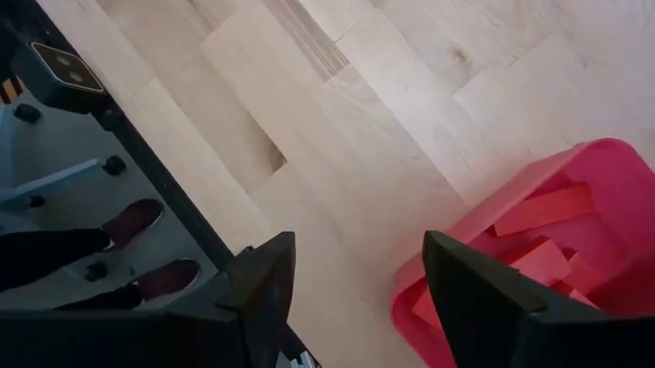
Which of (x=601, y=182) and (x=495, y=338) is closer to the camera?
(x=495, y=338)

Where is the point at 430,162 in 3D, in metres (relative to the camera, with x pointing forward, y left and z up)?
(0.275, -0.084, 0.020)

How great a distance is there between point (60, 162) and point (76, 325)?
1.51 m

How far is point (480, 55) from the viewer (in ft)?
0.88

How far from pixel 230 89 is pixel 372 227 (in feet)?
0.56

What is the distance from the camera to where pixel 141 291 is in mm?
1122

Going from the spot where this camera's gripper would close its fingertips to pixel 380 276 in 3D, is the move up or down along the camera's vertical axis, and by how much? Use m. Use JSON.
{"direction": "down", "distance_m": 0.059}

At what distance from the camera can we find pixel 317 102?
0.924 feet

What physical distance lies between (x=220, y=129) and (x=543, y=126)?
0.892 feet

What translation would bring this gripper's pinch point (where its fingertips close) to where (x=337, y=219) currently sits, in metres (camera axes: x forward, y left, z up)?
(0.175, 0.004, -0.010)

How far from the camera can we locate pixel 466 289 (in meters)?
0.08

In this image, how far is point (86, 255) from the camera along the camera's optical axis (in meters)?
1.06

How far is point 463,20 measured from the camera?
26.8 cm

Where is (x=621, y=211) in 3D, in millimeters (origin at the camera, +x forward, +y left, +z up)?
(242, -218, -19)

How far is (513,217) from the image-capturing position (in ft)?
0.85

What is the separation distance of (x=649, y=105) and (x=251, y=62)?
0.33 meters

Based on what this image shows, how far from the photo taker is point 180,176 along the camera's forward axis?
0.30 meters

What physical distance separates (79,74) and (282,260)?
30.1cm

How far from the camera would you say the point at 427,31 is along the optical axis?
0.27m

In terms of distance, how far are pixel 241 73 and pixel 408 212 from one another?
18.8cm

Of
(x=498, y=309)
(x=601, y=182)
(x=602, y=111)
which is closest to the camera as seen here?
(x=498, y=309)

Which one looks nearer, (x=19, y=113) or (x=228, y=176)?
(x=228, y=176)

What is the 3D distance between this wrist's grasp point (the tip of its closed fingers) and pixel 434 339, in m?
0.16

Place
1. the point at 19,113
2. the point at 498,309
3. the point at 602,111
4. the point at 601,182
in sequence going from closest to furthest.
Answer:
1. the point at 498,309
2. the point at 601,182
3. the point at 602,111
4. the point at 19,113

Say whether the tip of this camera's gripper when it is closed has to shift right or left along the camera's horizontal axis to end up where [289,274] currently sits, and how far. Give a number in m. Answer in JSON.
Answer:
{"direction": "left", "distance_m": 0.022}

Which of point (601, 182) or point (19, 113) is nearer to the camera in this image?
point (601, 182)

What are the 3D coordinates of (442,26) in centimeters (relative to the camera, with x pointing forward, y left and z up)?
(26.9, -9.3, 13.2)
